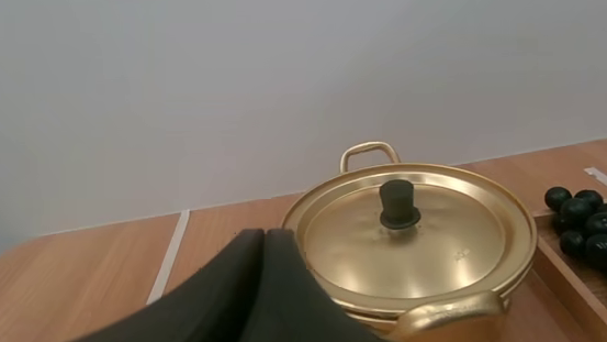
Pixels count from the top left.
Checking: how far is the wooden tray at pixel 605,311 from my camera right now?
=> around 25.9 cm
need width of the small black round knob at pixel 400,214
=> around 2.1 cm
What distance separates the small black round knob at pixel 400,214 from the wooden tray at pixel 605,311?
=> around 13.6 cm
